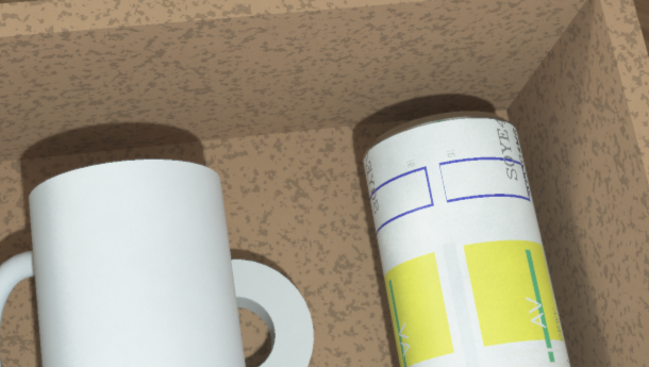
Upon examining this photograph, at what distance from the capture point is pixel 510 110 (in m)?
0.51

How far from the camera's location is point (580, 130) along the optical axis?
0.43m

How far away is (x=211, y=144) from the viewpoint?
490 millimetres

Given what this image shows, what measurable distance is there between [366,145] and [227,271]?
12.4 cm

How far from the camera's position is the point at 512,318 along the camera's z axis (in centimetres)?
41.2

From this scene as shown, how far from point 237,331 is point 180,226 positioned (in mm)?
45

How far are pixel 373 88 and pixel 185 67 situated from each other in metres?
0.09

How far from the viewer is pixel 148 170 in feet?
1.26

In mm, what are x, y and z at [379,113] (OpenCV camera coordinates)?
(25, -32, 492)

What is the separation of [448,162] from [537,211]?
0.253 feet

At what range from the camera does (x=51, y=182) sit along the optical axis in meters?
0.39

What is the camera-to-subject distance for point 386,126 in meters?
0.50

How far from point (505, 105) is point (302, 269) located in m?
0.12

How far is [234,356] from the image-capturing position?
0.39m

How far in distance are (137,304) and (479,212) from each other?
5.44 inches

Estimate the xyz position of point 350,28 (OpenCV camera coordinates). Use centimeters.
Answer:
(1.0, -5.8, 40.5)

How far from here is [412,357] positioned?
1.392 feet

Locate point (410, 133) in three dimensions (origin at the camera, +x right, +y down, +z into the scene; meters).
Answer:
(0.034, -0.020, 0.438)
